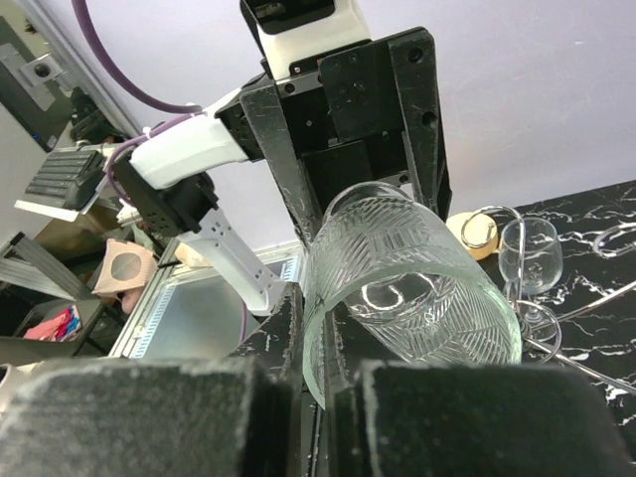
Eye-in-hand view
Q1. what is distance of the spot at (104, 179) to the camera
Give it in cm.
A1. 76.5 centimeters

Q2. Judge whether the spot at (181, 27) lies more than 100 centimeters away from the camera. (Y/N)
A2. N

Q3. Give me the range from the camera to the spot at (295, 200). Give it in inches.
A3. 8.6 inches

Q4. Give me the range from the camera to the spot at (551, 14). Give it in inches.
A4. 23.8 inches

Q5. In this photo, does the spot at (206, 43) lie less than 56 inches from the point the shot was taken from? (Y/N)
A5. Y

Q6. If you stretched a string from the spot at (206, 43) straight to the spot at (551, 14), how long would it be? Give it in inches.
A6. 22.4 inches

